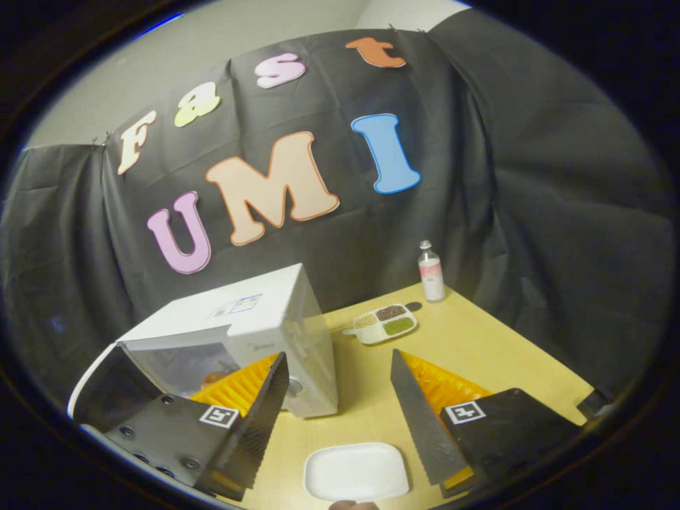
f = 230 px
The distance from the camera to the point at (404, 394) is 10.4 centimeters.
The range from the camera to the point at (438, 157) is 60.2 centimeters.
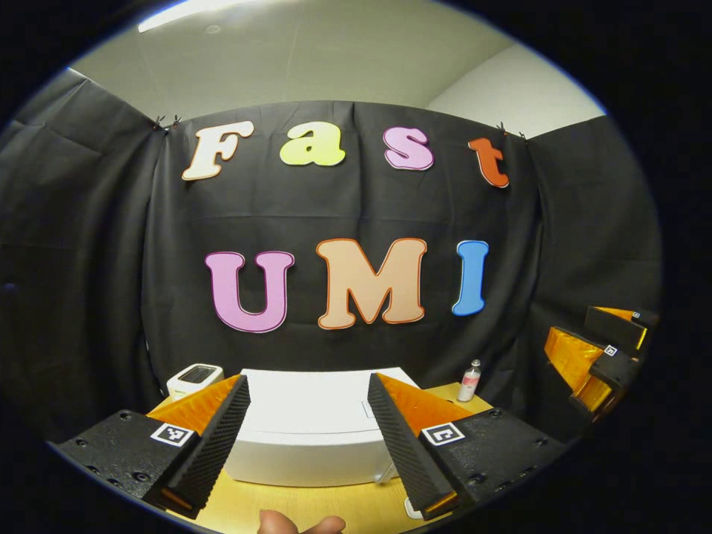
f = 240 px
The distance from the camera to the point at (162, 127) is 69.0 centimeters.
The range from the camera to the point at (149, 339) is 65.0 centimeters.
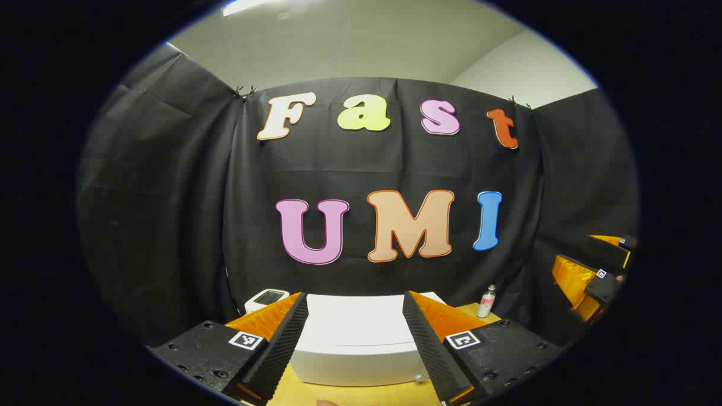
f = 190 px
The distance from the camera to the point at (237, 274) is 75.4 centimeters.
The range from the camera to the point at (441, 190) is 74.3 centimeters.
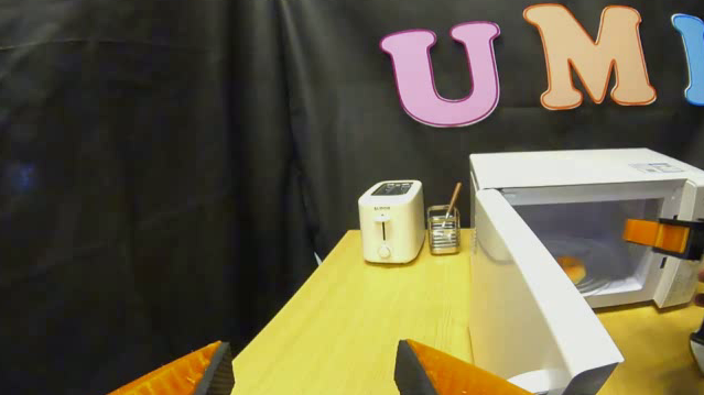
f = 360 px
The distance from the camera to the point at (218, 239) is 76.7 centimeters.
The range from the camera to the point at (248, 120) is 92.7 centimeters.
